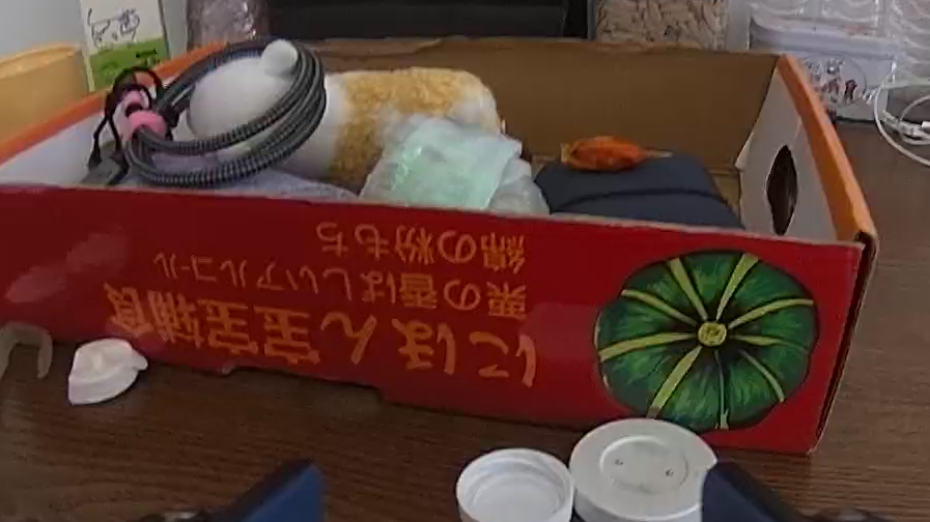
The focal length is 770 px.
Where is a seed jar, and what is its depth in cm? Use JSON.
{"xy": [658, 0], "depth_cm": 52.4}
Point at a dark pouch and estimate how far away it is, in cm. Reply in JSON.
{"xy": [639, 187], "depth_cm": 26.9}
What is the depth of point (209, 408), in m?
0.237
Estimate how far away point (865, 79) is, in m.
0.500
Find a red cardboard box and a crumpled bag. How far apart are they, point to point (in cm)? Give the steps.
Red cardboard box: pixel (359, 299), depth ≈ 21.7 cm
Crumpled bag: pixel (451, 165), depth ≈ 23.2 cm
Gap across the image ≈ 4.8 cm
Depth gap = 23.2 - 21.7 = 1.5 cm
Straight-line distance = sqrt(gap across the image^2 + depth gap^2) = sqrt(4.8^2 + 1.5^2) = 5.0 cm
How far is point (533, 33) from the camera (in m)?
0.561
